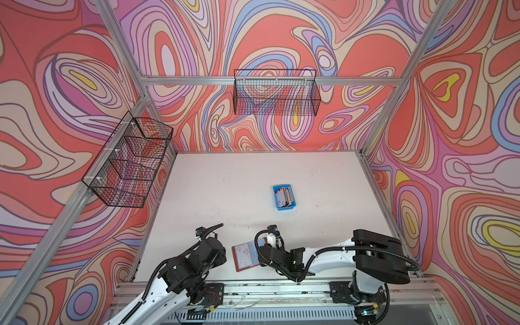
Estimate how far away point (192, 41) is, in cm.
82.9
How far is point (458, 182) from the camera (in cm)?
67.0
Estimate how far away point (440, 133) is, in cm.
74.2
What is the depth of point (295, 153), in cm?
127.3
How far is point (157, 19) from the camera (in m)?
0.765
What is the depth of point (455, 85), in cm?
68.9
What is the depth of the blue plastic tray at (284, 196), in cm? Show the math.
Opposite edges: (282, 184), (287, 209)
True size ≈ 13.5 cm
Size in pixels = √((287 - 282)² + (209 - 184)²) = 25 px
Focal length ≈ 200 px
Distance = focal length × true size / size in pixels = 200 × 13.5 / 25 = 108.0 cm
